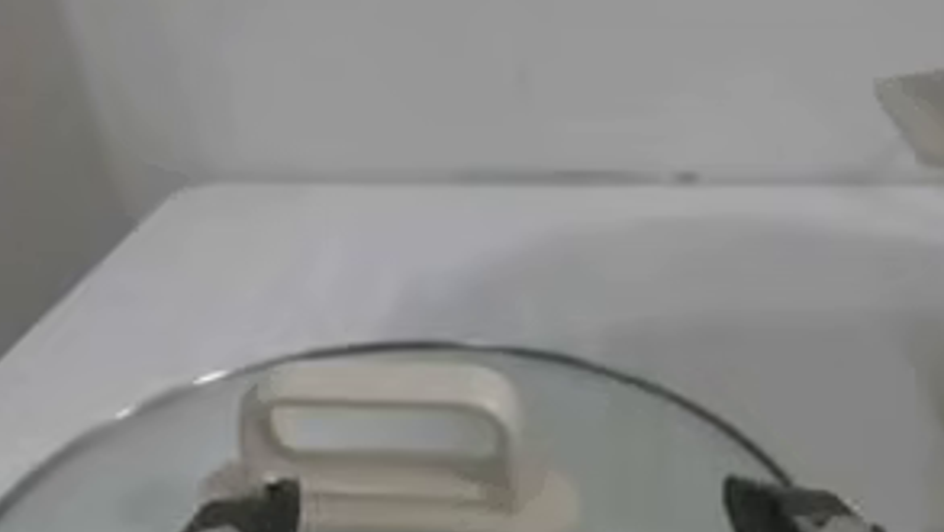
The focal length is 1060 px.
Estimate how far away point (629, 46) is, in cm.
64.4
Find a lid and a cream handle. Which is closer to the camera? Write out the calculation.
Lid: at (626, 449), depth ≈ 39.3 cm
Cream handle: at (362, 385), depth ≈ 31.6 cm
Comparison: 31.6 < 39.3
Closer to the camera: cream handle
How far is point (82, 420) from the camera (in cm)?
43.6
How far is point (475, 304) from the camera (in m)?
0.52
